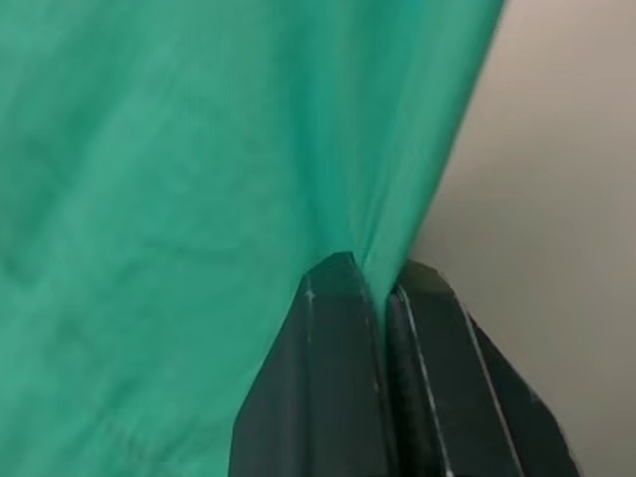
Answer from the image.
From where the picture was taken, the point at x=307, y=337 is about 7.1 cm away.
Seen from the camera, the point at x=405, y=427 lies at a depth of 6.7 cm.
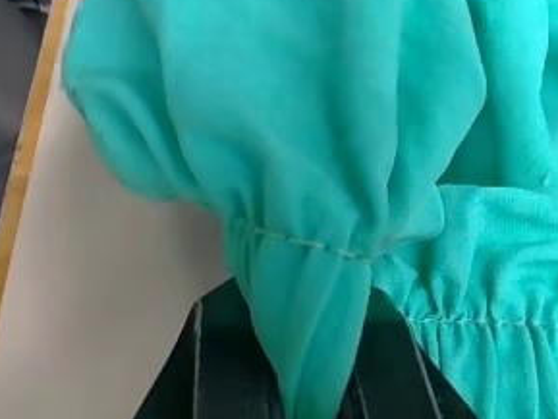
From where the picture was taken, the gathered waistband seen at x=547, y=335 is about 10.1 cm away.
Seen from the camera, the point at x=153, y=103 lies at a depth of 8.6 cm.
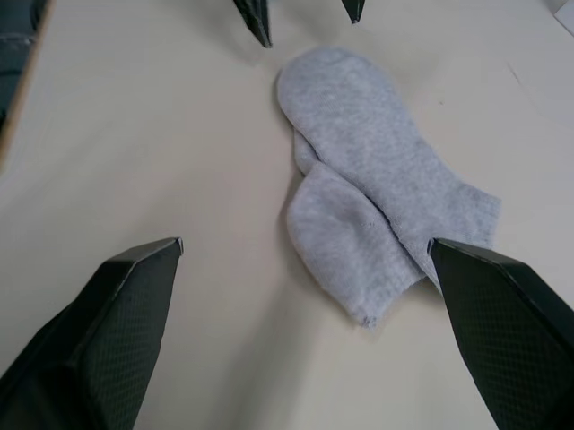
From where the picture was taken, the socks seen at x=377, y=196 is about 17.6 cm away.
Seen from the camera, the point at x=328, y=64 lies at a depth of 21.6 cm.
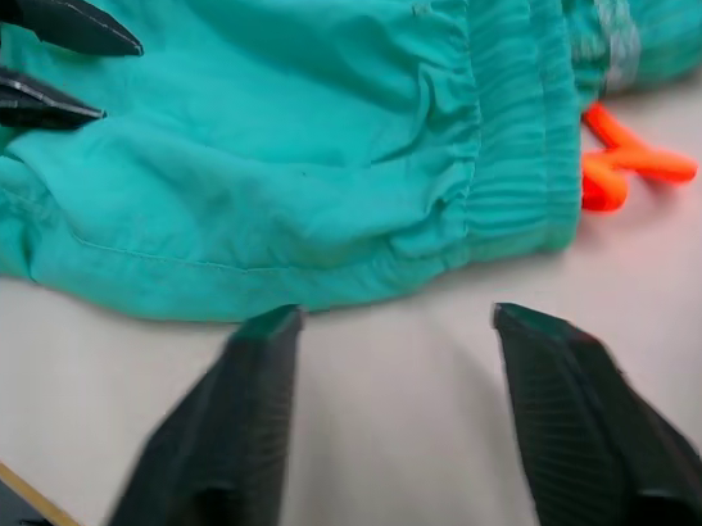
From where the picture was taken, the orange drawstring seen at x=626, y=163 is about 12.8 cm away.
Seen from the camera, the point at x=268, y=182 lies at a depth of 13.4 cm.
